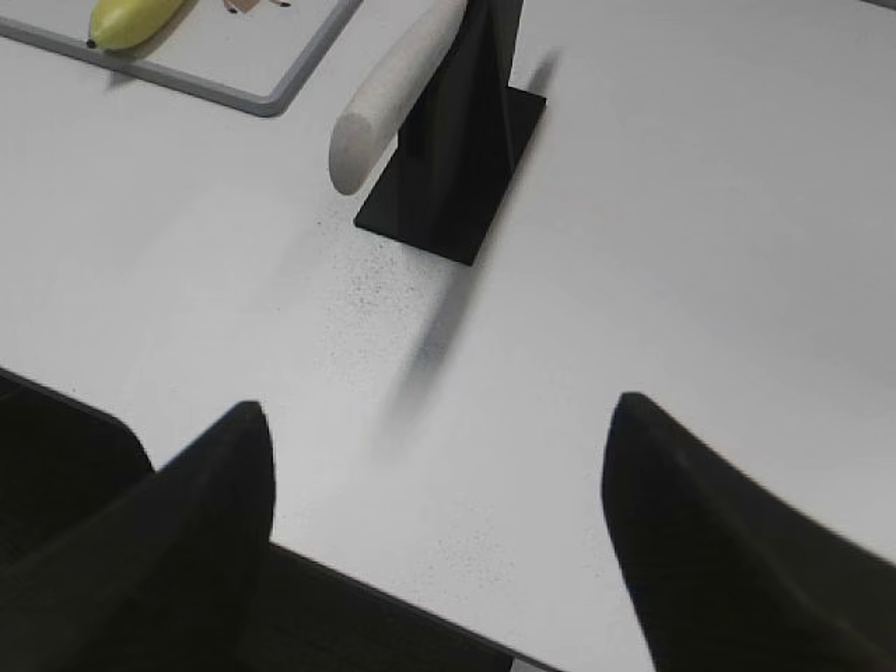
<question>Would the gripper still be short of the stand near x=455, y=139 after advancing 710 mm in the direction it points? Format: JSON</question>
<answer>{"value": false}</answer>
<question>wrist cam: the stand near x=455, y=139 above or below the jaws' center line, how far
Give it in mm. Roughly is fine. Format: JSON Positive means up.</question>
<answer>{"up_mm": 2}</answer>
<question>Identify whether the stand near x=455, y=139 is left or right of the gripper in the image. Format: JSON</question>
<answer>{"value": "right"}</answer>
